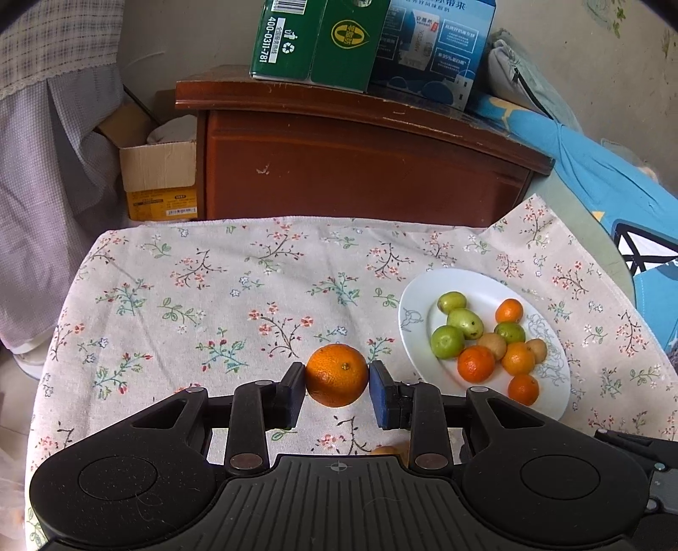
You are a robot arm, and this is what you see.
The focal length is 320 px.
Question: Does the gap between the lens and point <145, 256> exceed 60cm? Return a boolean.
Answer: False

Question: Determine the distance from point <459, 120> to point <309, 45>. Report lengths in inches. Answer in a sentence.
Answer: Point <459, 120> and point <309, 45> sit about 7.2in from each other.

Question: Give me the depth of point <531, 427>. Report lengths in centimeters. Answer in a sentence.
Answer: Looking through the camera, point <531, 427> is about 7.2cm away.

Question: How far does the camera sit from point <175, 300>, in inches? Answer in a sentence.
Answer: From where the picture was taken, point <175, 300> is about 10.0in away.

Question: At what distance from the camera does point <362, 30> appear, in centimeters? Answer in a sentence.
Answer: The distance between the lens and point <362, 30> is 21.8cm.

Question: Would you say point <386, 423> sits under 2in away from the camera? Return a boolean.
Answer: False

